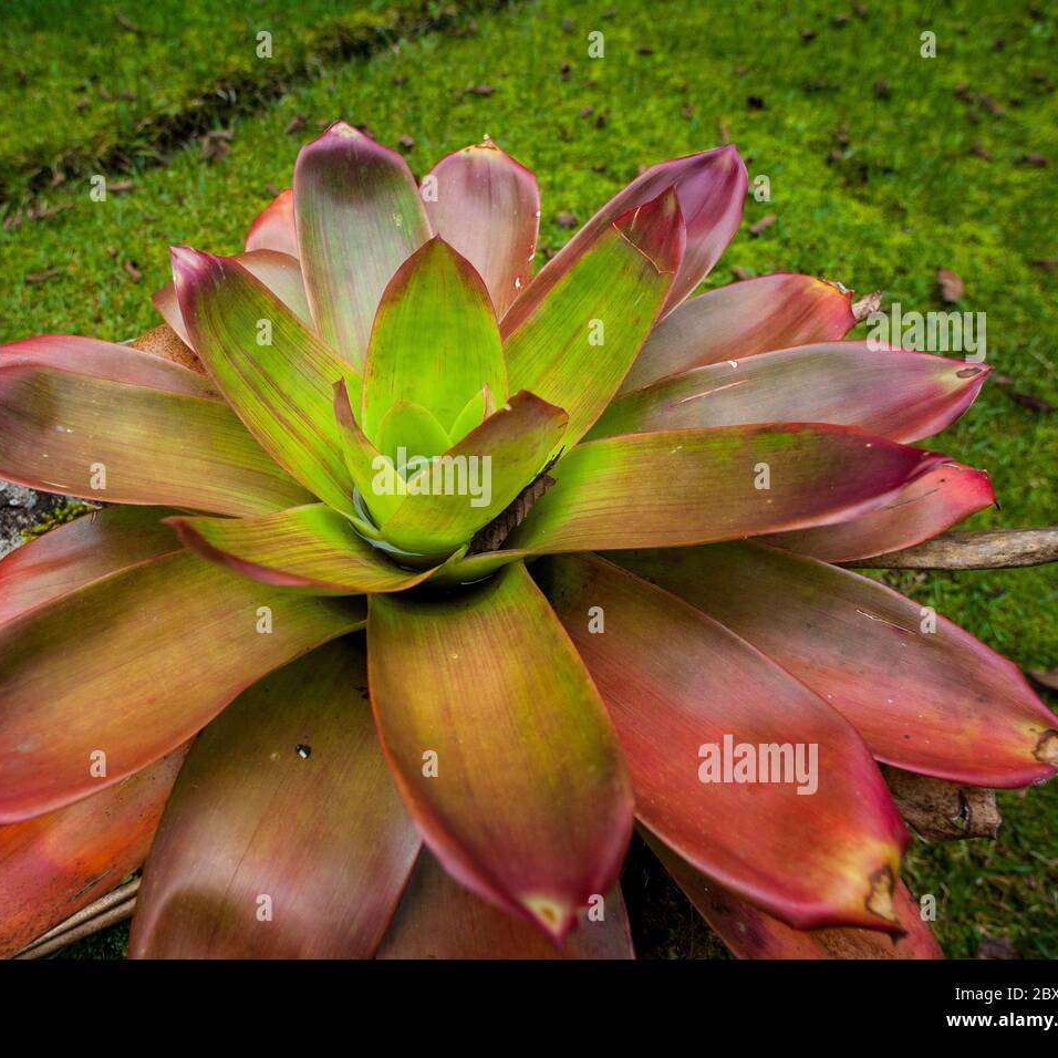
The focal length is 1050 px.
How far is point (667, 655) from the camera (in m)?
0.639
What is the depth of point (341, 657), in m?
0.689
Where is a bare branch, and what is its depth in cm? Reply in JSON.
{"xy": [994, 550], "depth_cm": 75.8}
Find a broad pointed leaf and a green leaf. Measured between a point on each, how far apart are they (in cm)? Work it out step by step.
Broad pointed leaf: pixel (91, 690), depth ≈ 59.6 cm
Green leaf: pixel (297, 550), depth ≈ 64.5 cm
Gap across the image ≈ 13.5 cm
Depth gap = 64.5 - 59.6 = 4.9 cm
Total distance = √(gap across the image² + depth gap²) = √(13.5² + 4.9²) = 14.4 cm
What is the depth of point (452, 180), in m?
0.897
